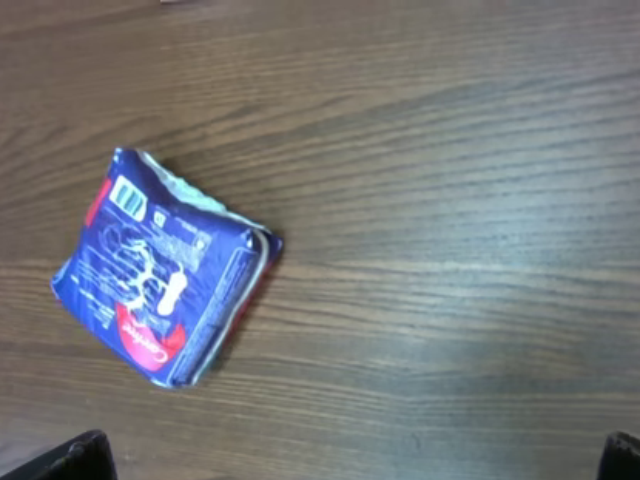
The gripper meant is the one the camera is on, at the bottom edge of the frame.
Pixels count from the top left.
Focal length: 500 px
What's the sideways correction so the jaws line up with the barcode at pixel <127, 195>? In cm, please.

left 15.6

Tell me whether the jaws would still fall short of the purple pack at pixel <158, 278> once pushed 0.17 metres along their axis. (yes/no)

yes

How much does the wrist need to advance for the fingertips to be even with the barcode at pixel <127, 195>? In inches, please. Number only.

10.2

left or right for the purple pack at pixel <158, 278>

left

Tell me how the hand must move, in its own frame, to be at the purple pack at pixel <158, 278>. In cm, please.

left 13.2, then down 7.0, then forward 23.1

